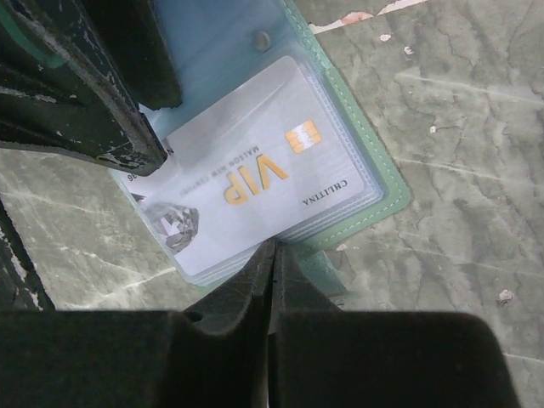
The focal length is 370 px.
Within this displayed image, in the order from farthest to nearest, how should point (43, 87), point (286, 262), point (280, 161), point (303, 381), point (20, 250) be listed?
point (20, 250) → point (280, 161) → point (286, 262) → point (43, 87) → point (303, 381)

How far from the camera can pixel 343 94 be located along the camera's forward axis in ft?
0.43

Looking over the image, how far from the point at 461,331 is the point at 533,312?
0.482 ft

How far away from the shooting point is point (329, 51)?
13.0 cm

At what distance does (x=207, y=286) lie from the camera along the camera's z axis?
17.0 centimetres

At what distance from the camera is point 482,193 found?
0.13 metres

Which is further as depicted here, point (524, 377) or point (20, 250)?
point (20, 250)

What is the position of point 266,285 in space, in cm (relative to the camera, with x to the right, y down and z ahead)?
(-0.1, 2.1, 9.7)

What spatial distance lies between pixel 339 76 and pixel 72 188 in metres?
0.13

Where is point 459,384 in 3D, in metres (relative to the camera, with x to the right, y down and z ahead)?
(0.015, 0.014, 0.028)

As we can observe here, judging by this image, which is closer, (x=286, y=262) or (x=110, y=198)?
(x=286, y=262)

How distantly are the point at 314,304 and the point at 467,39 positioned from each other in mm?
102

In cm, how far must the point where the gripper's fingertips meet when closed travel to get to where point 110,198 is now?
8.3

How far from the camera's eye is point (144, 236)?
6.95 inches

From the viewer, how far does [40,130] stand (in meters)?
0.11

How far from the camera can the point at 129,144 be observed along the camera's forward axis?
0.371ft

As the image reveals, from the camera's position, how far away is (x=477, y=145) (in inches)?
5.04

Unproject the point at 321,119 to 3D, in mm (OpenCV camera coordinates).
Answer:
(18, -30, 129)

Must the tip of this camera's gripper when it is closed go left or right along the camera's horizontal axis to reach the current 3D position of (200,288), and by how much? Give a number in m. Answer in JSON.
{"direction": "left", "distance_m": 0.036}

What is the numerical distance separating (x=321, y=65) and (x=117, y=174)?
9.4cm

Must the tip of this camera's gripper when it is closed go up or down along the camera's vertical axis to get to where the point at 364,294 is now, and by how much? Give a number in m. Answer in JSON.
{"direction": "down", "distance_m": 0.021}

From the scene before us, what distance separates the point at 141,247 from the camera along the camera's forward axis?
17.9 cm

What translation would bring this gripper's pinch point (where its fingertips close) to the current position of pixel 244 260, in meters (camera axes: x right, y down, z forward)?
(-0.013, 0.006, 0.005)

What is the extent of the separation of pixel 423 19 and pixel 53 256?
0.659ft

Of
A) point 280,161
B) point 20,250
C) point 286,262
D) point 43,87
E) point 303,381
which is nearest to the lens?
point 303,381

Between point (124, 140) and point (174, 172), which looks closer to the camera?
point (124, 140)

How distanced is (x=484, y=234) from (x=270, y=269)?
0.285 ft
